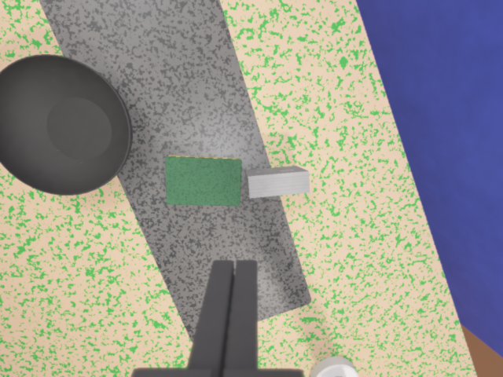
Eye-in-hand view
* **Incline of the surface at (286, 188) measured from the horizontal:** 0 deg
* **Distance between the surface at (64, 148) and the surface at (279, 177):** 12.3 in
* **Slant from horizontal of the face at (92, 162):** 24 deg
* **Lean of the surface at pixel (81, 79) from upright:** 54 deg
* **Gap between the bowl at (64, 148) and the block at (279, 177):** 6.2 in
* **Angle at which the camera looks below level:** 77 deg
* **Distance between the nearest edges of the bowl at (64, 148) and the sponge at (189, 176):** 1.8 in
